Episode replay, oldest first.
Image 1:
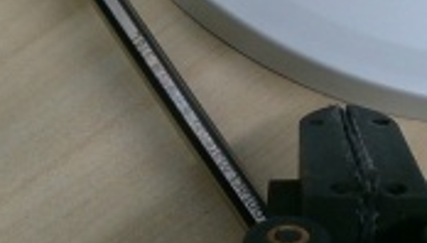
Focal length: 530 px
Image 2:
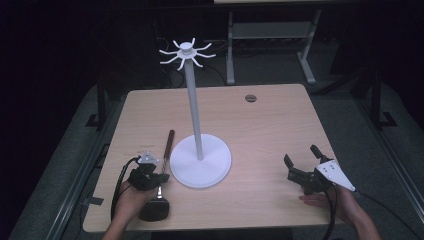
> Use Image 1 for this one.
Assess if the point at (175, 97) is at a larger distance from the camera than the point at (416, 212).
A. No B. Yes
B
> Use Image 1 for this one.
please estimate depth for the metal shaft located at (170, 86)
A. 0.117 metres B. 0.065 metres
A
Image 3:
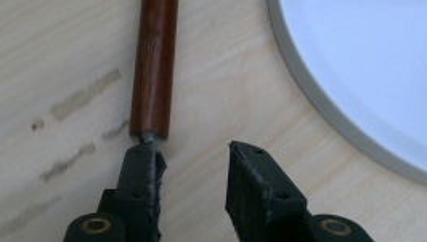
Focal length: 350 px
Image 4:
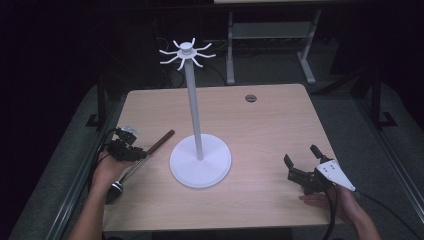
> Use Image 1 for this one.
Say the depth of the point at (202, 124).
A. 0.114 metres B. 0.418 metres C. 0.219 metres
A
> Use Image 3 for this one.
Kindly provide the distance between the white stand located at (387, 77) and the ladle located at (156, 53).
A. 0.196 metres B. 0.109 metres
B
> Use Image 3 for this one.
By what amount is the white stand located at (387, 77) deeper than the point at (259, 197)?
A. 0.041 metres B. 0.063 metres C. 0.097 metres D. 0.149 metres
C
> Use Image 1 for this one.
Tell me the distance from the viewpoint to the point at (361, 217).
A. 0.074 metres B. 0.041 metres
A
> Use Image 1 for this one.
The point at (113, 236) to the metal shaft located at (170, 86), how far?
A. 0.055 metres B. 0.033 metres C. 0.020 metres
B
